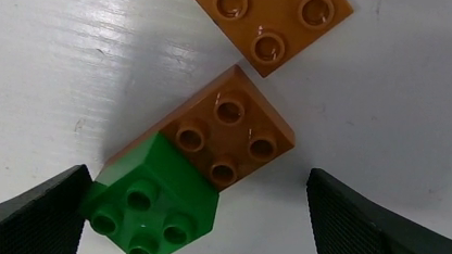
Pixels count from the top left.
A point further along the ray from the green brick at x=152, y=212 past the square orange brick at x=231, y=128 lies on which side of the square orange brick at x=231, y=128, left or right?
right
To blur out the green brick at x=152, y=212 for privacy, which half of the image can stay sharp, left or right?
right
